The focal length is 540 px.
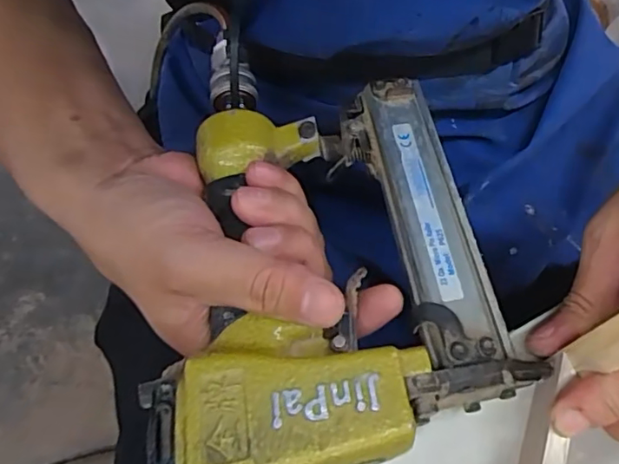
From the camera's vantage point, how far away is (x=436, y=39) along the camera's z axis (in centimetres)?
30.3

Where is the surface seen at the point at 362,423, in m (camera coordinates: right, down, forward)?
(0.020, 0.067, 0.198)

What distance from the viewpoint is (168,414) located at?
20.7 cm

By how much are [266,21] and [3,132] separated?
0.15 metres

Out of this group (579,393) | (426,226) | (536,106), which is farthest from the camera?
(536,106)

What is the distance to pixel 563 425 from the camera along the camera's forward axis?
20.1 centimetres

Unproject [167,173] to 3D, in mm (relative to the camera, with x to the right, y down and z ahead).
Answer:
(-66, -29, 263)

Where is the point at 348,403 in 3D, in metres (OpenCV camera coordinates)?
(0.015, 0.061, 0.200)

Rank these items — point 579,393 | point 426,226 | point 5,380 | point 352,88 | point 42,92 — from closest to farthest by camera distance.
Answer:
point 579,393 → point 426,226 → point 42,92 → point 352,88 → point 5,380

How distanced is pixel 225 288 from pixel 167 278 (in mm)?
22

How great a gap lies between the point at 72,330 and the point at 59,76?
82.9 centimetres

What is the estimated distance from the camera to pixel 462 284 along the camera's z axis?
234 mm

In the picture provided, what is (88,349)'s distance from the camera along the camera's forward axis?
1.01 meters

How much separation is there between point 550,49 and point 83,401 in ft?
2.99

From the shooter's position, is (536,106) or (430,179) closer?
(430,179)

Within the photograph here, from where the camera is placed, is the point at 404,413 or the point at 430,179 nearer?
the point at 404,413

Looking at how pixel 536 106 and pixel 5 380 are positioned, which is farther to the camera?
pixel 5 380

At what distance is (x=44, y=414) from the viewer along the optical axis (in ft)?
3.18

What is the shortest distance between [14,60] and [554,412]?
30.0cm

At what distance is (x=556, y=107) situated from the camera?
0.38m

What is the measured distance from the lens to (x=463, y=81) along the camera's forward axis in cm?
37.0

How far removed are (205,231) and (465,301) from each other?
0.374ft

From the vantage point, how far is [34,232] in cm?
106.1
